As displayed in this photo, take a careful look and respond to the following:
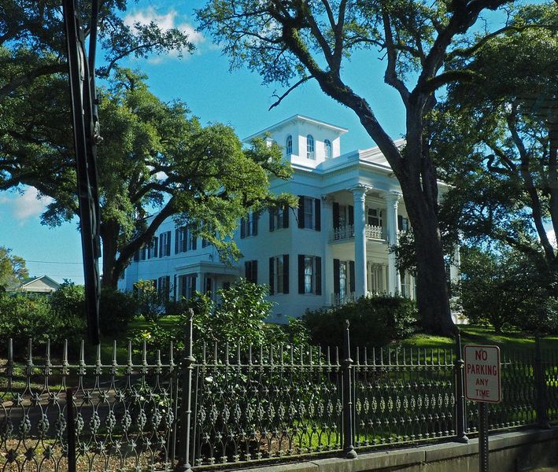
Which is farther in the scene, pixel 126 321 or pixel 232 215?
pixel 232 215

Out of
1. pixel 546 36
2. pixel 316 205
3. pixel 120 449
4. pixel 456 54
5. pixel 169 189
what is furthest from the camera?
pixel 316 205

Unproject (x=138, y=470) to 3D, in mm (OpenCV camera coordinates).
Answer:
(-1172, 1955, 4582)

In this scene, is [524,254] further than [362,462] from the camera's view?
Yes

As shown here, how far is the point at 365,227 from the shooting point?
30.1 meters

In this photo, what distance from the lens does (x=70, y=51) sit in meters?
3.03

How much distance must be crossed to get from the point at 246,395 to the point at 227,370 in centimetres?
51

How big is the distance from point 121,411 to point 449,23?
13.9 meters

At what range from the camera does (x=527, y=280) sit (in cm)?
2191

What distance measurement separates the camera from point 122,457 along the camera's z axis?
4910mm

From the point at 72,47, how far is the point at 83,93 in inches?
11.4

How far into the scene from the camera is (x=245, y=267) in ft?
112

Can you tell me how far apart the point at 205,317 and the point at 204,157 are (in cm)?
1696

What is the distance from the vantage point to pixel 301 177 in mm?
31219

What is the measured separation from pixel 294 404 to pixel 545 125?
1260cm

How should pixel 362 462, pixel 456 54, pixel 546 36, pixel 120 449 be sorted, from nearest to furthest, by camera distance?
pixel 120 449 → pixel 362 462 → pixel 546 36 → pixel 456 54

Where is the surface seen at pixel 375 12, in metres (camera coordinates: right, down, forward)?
(3.10, -7.15, 17.64)

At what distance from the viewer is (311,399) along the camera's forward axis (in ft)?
19.2

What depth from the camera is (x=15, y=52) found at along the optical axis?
14938 millimetres

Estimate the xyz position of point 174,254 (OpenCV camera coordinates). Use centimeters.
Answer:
(-788, 139, 4144)

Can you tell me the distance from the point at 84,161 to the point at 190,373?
2549 millimetres

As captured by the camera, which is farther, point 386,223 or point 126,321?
point 386,223

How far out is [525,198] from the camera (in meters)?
24.8
